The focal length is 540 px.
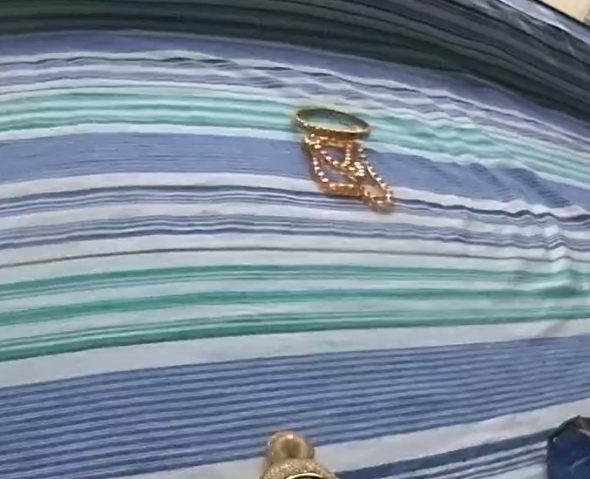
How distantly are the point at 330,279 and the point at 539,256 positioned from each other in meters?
0.21

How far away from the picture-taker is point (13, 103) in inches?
14.84

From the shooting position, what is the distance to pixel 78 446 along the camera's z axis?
202 mm

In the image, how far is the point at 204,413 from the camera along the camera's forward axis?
23.2cm

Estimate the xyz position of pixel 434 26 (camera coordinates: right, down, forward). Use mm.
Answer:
(175, -286, 649)

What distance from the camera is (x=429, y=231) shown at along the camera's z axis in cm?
39.3

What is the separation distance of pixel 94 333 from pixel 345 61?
0.46 metres

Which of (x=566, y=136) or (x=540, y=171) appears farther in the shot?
(x=566, y=136)

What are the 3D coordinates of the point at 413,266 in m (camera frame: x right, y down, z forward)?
(0.079, 0.016, 0.355)

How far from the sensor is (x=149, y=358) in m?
0.24

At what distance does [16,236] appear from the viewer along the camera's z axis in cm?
27.9

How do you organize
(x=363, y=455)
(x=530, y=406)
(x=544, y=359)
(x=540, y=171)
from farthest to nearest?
(x=540, y=171) → (x=544, y=359) → (x=530, y=406) → (x=363, y=455)

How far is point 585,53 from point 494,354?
0.67 m

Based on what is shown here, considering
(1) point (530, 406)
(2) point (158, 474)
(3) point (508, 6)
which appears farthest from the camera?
(3) point (508, 6)

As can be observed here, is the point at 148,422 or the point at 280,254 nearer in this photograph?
the point at 148,422

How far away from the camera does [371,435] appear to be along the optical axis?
0.25m

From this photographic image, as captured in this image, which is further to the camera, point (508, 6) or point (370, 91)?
point (508, 6)

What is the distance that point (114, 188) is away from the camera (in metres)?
0.33

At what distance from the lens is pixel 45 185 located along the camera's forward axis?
315 mm

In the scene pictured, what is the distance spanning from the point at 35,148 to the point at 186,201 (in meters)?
0.12

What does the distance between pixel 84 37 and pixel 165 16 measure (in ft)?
0.30

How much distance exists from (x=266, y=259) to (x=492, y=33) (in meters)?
0.55

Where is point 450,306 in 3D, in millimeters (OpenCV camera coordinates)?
(101, 41, 337)
